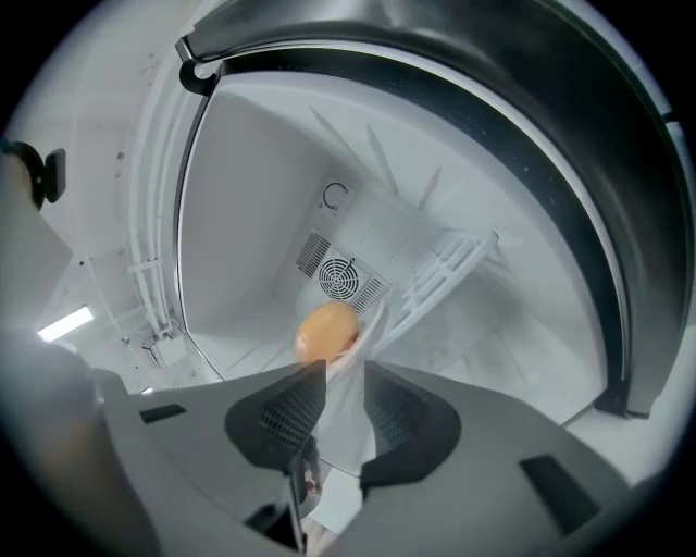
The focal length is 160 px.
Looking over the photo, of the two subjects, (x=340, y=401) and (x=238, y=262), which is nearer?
(x=238, y=262)

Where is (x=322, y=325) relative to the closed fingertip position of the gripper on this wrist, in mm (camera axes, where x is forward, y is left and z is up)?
(45, 14, 10)

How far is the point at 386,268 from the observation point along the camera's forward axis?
27.7 centimetres

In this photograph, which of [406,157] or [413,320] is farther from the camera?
[413,320]

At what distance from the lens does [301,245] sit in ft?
1.064

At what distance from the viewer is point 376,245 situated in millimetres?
271

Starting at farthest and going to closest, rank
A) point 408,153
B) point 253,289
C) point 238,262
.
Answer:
point 253,289, point 238,262, point 408,153

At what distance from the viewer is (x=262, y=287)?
36.3 centimetres

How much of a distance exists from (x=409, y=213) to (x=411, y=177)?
5.68 inches

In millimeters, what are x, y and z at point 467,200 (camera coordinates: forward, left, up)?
(71, -65, 42)

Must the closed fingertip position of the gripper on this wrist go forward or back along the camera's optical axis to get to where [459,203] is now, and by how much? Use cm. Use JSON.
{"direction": "back", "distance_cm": 2.4}

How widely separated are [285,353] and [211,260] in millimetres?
229

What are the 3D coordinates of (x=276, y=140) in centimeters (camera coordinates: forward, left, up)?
(14.9, 7.9, 16.2)

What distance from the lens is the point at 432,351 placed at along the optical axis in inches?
11.26

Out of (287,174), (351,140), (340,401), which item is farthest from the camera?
(340,401)

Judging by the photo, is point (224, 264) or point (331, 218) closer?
point (224, 264)

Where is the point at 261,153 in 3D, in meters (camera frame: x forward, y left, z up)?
(0.150, 0.096, 0.146)

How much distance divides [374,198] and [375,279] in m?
0.136

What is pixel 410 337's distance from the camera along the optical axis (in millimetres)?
298

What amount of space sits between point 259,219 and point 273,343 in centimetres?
24.7

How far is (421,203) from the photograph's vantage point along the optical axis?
154 millimetres

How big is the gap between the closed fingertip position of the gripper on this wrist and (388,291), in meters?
0.204

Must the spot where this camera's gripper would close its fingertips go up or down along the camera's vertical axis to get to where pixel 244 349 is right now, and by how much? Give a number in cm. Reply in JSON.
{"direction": "down", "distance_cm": 8.1}

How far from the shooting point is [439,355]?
0.274 meters

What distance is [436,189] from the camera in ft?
0.294

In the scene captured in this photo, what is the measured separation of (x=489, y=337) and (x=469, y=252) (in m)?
0.210

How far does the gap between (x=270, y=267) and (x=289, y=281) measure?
54 millimetres
